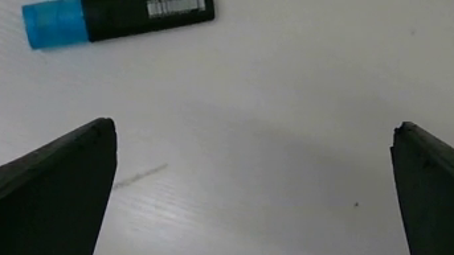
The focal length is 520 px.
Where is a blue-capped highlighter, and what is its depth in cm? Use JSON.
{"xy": [142, 9], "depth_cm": 29.5}
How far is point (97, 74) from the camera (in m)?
0.308
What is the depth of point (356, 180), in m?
0.352
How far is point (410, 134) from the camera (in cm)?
13.2
